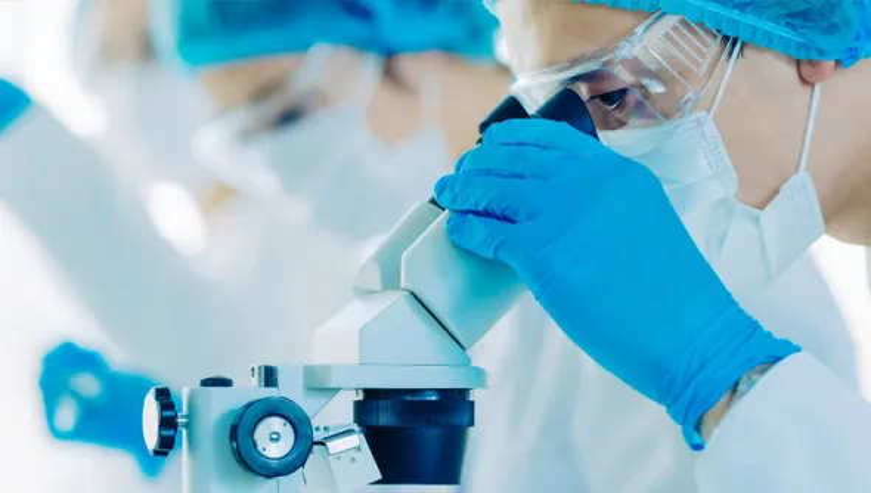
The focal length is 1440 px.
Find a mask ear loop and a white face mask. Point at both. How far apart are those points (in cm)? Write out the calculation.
Mask ear loop: at (809, 127), depth: about 73.8 cm
White face mask: at (334, 161), depth: about 91.3 cm
Difference across the image: about 25.5 cm
Depth difference = 91.3 - 73.8 = 17.5 cm
Total distance = sqrt(difference across the image^2 + depth difference^2) = sqrt(25.5^2 + 17.5^2) = 30.9 cm
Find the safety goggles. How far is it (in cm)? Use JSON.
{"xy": [638, 76], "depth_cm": 71.9}
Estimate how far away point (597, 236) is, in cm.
66.4
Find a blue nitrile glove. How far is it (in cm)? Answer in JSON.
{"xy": [607, 261], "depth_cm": 66.3}
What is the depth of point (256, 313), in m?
0.880
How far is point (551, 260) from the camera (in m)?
0.660
